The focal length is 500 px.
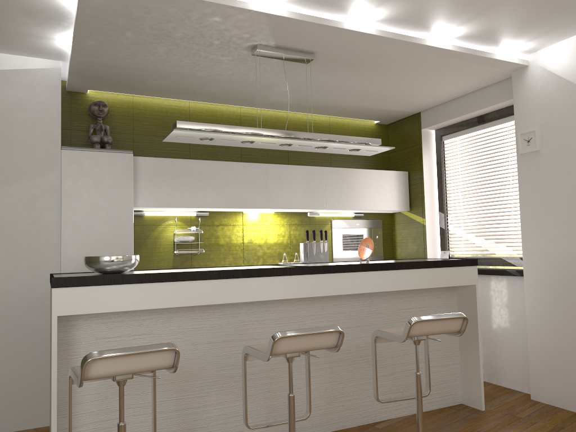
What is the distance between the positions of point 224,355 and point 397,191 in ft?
9.88

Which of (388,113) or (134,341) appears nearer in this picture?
(134,341)

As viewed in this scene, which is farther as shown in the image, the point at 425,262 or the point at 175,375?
the point at 425,262

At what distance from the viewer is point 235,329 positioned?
10.3 ft

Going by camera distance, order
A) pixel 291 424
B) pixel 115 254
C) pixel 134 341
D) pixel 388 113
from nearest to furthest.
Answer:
1. pixel 291 424
2. pixel 134 341
3. pixel 115 254
4. pixel 388 113

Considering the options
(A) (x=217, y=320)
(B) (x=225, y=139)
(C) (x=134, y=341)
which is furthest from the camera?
(B) (x=225, y=139)

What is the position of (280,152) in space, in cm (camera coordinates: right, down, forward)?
(-8, -66, 518)

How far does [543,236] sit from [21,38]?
162 inches

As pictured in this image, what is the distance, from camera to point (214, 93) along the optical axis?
4.50m

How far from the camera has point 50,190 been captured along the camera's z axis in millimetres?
3779

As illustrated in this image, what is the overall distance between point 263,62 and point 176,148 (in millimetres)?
1360

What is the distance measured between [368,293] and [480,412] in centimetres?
124

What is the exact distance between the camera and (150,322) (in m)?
2.92

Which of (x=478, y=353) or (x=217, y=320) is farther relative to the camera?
(x=478, y=353)

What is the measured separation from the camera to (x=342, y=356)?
11.4ft

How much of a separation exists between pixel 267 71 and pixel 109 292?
2.20 meters

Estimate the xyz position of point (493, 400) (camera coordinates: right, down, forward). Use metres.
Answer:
(1.64, 1.47, 3.98)

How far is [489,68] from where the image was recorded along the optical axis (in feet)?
13.3

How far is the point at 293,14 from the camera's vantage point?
3.08m

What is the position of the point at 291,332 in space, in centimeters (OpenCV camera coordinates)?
(1, 56, 239)

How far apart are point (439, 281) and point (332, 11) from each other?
2016mm

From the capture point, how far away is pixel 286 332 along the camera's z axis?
2.38 meters

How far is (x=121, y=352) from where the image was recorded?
2030mm
